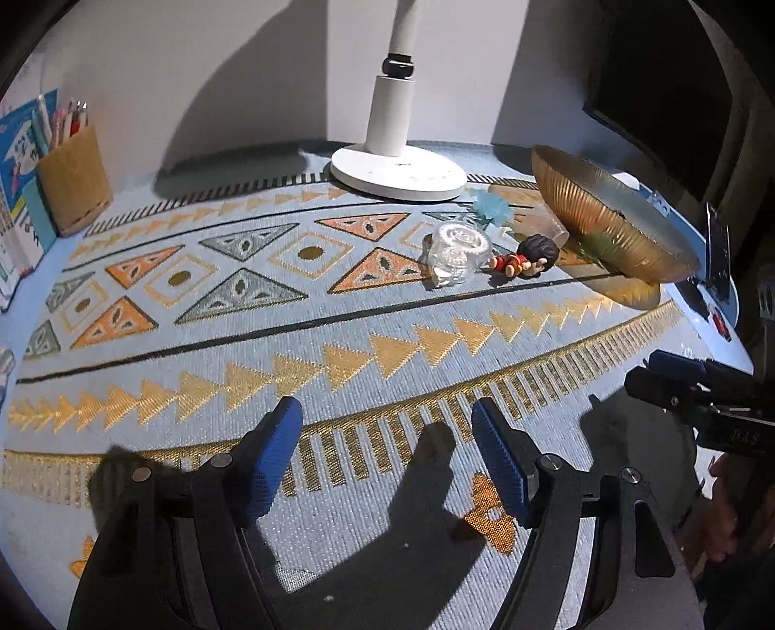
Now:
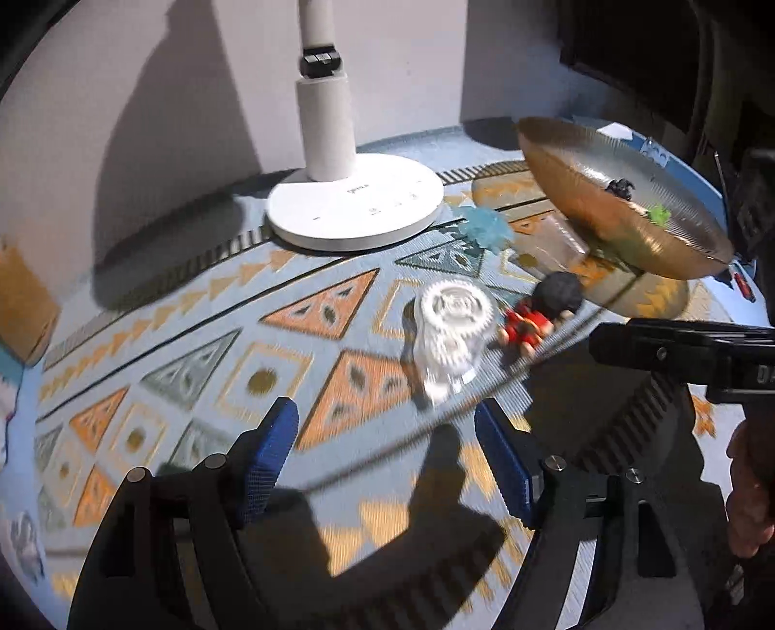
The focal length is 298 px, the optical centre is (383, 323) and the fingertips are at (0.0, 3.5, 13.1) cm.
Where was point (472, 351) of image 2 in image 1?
[470, 263]
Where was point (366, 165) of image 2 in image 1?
[412, 152]
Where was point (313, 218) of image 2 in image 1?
[367, 172]
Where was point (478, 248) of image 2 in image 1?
[485, 219]
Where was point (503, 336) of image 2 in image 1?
[493, 261]
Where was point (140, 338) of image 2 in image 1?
[203, 219]
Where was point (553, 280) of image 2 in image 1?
[535, 237]
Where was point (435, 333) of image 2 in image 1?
[446, 246]
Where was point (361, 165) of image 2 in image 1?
[408, 151]
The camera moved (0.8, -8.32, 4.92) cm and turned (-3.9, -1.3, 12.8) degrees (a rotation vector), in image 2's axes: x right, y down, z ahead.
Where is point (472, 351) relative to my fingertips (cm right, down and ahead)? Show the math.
Same point in image 1: (470, 263)
Lens distortion: small
Corrected for the turn = (470, 263) rotated by (3.9, 1.3, -12.8) degrees = (461, 222)
Disparity in y = 222 - 351 = -129 px
Pixels from centre = 222 - 323 = -101 px
Depth = (focal length * move down - pixels from centre * move ahead) / disparity = (298 * (-8.32) - (-101) * 4.92) / (-129) = (-2479.36 - (-496.92)) / (-129) = -1982.44 / (-129) = 15.4 cm
Right of the camera = (x - centre x) * depth / focal length = (472 - 383) * 15.4 / 298 = 4.6 cm
Down from the camera = (y - centre y) * depth / focal length = (351 - 323) * 15.4 / 298 = 1.4 cm
Offset = (right, down, depth) - fingertips = (4.6, 1.4, 15.4) - (0.0, 3.5, 13.1) = (4.6, -2.1, 2.3) cm
Would the fingertips close on that exact spot? no
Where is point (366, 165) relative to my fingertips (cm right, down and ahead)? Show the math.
Same point in image 1: (412, 152)
Lens distortion: too large to triangulate
Depth by eye: about 26.5 cm
Right of the camera: about -1.7 cm
Down from the camera: about -15.7 cm
Offset = (right, down, depth) - fingertips = (-1.7, -15.7, 26.5) - (0.0, 3.5, 13.1) = (-1.7, -19.2, 13.4) cm
Would the fingertips close on that exact spot? no
